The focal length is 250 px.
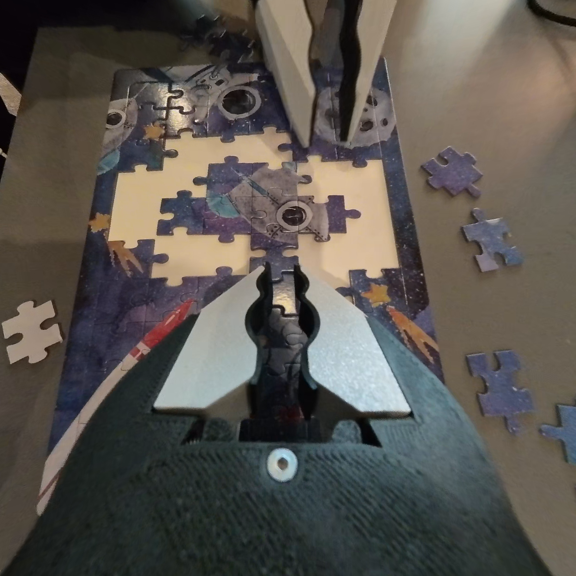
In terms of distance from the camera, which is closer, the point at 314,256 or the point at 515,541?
the point at 515,541

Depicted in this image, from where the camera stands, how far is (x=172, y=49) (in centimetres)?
21.0

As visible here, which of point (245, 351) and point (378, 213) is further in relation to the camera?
point (378, 213)

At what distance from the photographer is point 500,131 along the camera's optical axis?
0.185 m

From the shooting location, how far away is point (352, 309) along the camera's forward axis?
99 mm

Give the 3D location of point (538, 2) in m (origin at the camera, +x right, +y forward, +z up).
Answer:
(0.210, 0.217, 0.240)

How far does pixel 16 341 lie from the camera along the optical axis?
150 mm

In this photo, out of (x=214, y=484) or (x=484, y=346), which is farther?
(x=484, y=346)

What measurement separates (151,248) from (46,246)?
0.071 meters

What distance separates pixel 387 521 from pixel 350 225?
151 millimetres

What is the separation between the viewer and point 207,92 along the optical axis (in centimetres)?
19.8

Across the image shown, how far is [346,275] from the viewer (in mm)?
159

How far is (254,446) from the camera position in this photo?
5.3 cm

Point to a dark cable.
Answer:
[557,19]

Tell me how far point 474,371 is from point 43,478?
0.238 m

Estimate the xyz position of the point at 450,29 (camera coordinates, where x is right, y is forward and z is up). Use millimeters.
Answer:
(134, 212, 212)

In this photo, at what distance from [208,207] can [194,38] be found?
16.2 centimetres

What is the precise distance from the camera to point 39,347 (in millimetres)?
149
